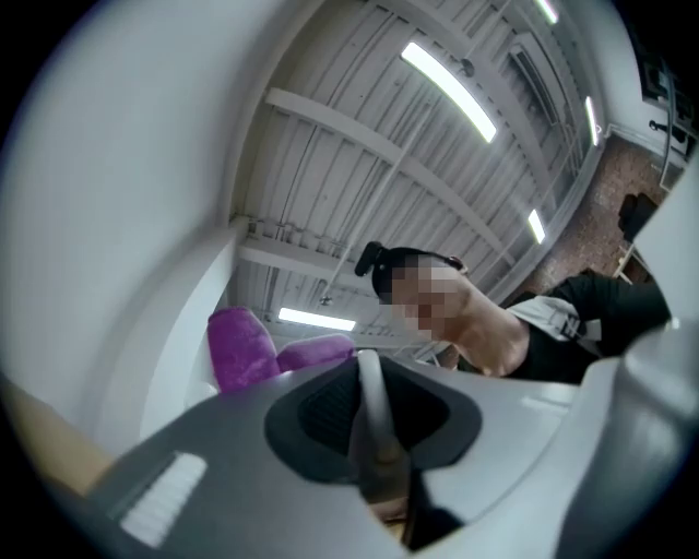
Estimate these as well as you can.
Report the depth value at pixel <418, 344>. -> Estimated at 4.38 metres.
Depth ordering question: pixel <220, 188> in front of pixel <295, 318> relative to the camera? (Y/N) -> Y
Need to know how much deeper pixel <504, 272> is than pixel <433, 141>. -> 1.84 metres behind.
